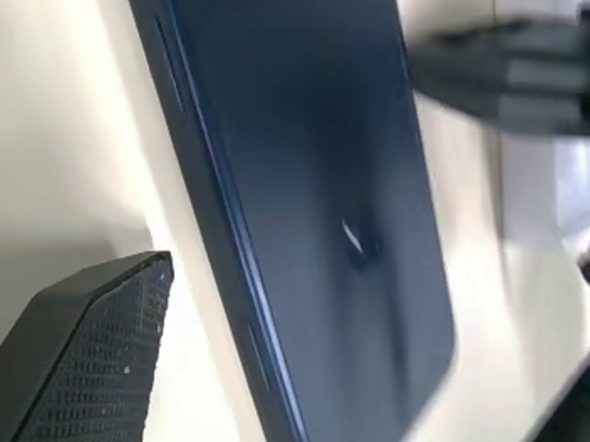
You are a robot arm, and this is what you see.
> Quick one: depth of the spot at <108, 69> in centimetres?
10.2
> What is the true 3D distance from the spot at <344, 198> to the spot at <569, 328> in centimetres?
22.5
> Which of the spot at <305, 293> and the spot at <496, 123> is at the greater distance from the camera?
spot at <496, 123>
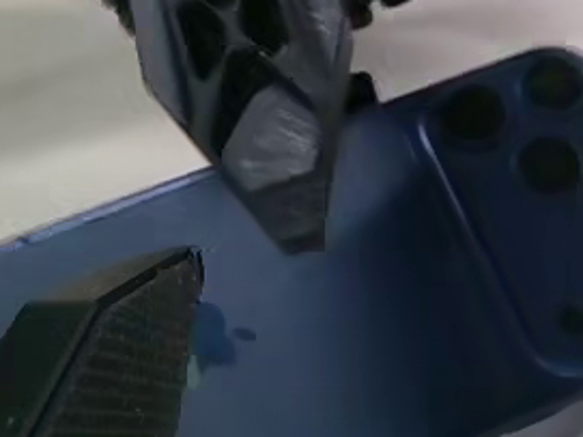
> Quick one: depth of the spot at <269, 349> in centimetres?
16.9
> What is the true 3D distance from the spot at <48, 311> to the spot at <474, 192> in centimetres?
10.9
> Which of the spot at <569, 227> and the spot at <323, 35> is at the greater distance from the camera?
spot at <569, 227>
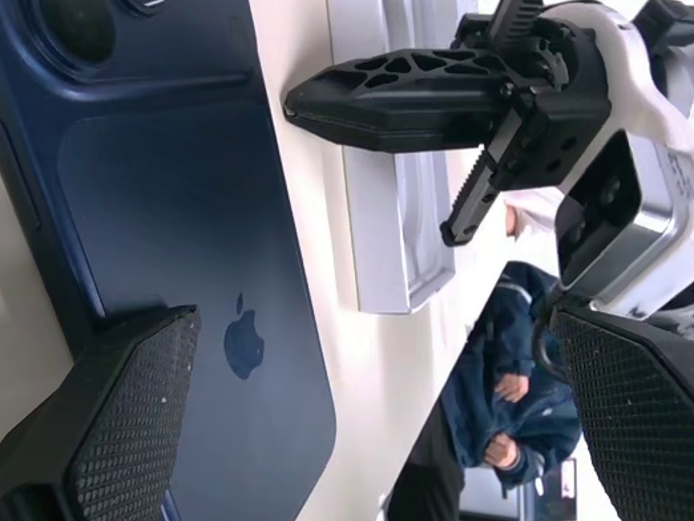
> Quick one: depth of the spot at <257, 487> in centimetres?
12.9
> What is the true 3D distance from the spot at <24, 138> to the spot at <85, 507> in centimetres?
5.3
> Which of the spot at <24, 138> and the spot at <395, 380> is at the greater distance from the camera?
spot at <395, 380>
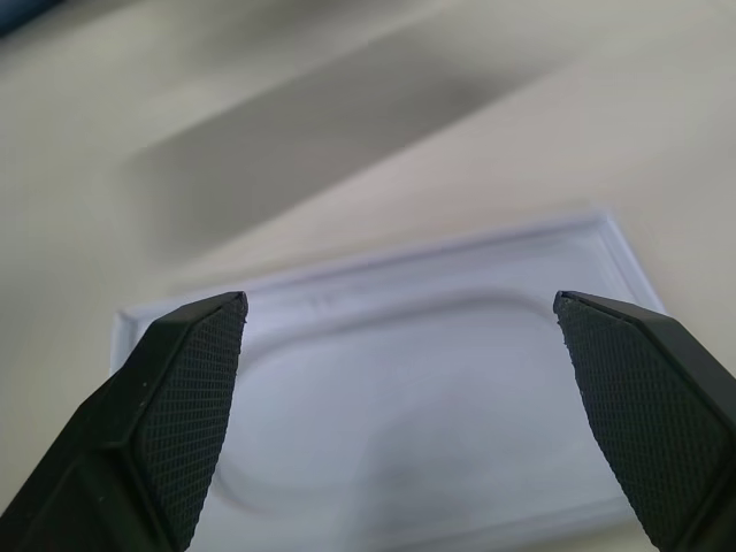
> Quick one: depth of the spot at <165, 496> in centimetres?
6.1
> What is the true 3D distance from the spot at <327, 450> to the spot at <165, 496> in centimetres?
8.2
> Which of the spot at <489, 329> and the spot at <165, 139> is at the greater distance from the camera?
spot at <165, 139>
